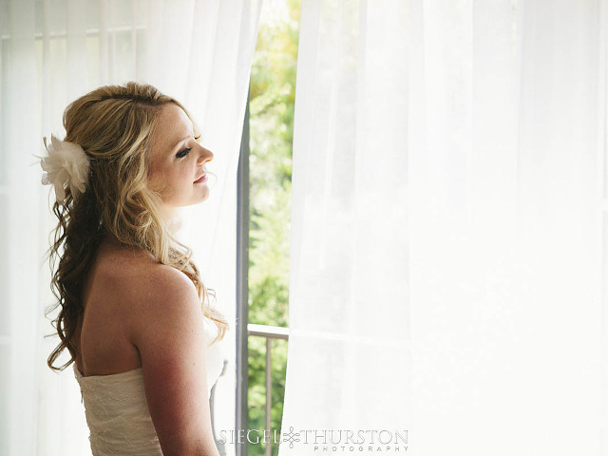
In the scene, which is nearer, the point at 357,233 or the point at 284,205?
the point at 357,233

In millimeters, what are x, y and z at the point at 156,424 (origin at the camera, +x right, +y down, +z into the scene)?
(-324, 431, 1201)

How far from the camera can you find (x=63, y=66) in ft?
7.47

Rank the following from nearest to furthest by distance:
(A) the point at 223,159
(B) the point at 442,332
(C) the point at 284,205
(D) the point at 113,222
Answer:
(D) the point at 113,222 → (B) the point at 442,332 → (A) the point at 223,159 → (C) the point at 284,205

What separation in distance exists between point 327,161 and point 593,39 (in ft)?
2.64

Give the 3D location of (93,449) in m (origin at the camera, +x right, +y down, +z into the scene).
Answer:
(-0.54, 0.57, 1.41)

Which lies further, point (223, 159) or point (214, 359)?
point (223, 159)

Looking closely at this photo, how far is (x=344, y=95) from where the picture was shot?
1723mm

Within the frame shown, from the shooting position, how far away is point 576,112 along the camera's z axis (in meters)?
1.44

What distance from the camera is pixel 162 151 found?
1.39 m

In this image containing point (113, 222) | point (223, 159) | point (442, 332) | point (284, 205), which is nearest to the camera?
point (113, 222)

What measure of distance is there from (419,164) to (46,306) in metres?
1.70

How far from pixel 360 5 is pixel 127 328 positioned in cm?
117

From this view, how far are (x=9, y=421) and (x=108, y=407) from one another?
1.56 m

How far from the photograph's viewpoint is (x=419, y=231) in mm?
1604

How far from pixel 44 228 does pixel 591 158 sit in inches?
81.8

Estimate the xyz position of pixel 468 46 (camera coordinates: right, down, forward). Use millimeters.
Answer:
(478, -527, 1569)

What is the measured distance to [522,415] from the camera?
151cm

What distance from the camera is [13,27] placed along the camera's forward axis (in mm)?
2356

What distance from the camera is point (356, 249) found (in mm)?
1687

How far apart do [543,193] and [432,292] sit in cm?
41

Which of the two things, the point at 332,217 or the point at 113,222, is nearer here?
the point at 113,222

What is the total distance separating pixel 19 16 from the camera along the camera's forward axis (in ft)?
7.69
